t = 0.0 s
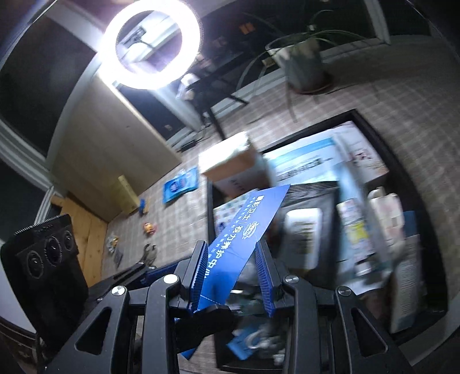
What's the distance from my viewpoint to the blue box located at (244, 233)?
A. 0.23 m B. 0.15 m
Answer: B. 0.15 m
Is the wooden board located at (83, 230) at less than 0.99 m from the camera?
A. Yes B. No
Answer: A. Yes
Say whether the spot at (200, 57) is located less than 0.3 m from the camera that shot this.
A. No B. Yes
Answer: A. No
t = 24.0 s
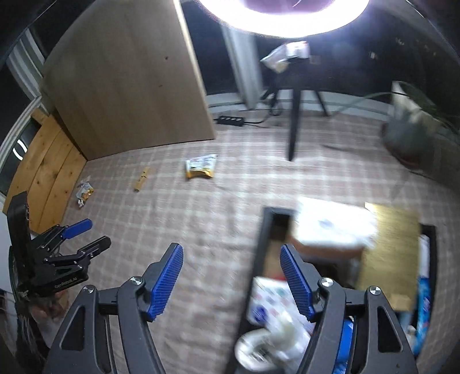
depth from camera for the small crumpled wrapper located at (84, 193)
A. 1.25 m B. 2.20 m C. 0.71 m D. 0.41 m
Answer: D. 0.41 m
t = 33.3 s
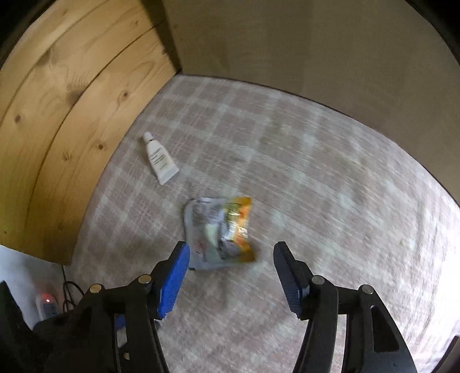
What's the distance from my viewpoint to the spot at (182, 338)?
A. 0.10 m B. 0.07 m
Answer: A. 0.10 m
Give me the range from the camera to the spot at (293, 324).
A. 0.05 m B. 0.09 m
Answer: B. 0.09 m
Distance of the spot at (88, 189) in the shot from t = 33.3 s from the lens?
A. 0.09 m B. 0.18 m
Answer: B. 0.18 m
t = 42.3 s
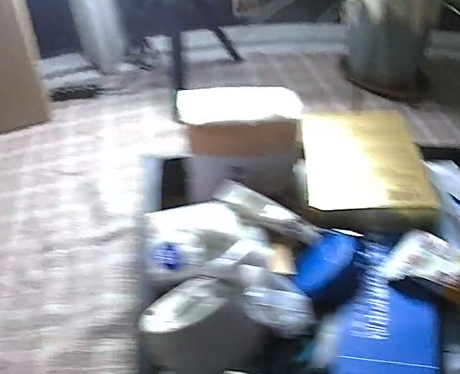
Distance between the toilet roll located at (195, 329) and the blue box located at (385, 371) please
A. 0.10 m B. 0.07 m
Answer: A. 0.10 m
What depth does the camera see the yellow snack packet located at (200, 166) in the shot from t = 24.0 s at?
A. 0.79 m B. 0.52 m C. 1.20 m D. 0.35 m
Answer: D. 0.35 m
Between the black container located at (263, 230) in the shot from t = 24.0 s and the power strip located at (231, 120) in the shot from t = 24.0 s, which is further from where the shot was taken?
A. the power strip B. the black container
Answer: A. the power strip
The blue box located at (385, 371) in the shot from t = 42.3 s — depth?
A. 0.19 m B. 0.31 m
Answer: A. 0.19 m
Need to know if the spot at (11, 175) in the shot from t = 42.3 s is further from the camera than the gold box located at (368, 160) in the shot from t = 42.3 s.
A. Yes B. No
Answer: A. Yes
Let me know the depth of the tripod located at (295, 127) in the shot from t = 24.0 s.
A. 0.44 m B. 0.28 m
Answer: B. 0.28 m
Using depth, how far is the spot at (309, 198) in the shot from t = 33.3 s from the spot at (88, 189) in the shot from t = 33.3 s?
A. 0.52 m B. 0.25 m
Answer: B. 0.25 m
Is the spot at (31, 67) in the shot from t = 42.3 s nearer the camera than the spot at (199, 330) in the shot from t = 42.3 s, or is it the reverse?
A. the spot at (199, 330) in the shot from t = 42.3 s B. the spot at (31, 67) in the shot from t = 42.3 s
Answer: A. the spot at (199, 330) in the shot from t = 42.3 s
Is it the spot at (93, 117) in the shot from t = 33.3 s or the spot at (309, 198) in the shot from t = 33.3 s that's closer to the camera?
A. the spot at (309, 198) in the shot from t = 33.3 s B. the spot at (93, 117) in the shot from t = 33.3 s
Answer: A. the spot at (309, 198) in the shot from t = 33.3 s
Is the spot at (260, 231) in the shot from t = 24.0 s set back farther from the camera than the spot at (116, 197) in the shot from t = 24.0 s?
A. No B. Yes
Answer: A. No
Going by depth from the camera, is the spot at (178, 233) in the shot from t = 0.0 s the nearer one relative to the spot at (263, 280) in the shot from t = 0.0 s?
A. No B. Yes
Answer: A. No
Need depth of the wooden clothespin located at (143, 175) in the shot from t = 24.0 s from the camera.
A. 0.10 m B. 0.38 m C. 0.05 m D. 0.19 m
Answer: B. 0.38 m
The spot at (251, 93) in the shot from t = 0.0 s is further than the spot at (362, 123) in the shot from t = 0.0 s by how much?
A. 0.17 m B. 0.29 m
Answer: B. 0.29 m
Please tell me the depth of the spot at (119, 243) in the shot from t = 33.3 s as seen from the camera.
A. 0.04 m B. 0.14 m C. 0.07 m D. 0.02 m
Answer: B. 0.14 m
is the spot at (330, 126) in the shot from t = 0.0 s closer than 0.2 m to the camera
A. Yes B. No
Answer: B. No
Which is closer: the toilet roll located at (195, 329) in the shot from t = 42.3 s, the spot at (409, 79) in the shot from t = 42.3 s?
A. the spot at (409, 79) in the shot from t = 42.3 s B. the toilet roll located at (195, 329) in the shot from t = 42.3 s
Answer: B. the toilet roll located at (195, 329) in the shot from t = 42.3 s
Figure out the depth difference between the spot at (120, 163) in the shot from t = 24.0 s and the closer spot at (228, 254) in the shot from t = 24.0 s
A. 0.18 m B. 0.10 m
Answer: A. 0.18 m
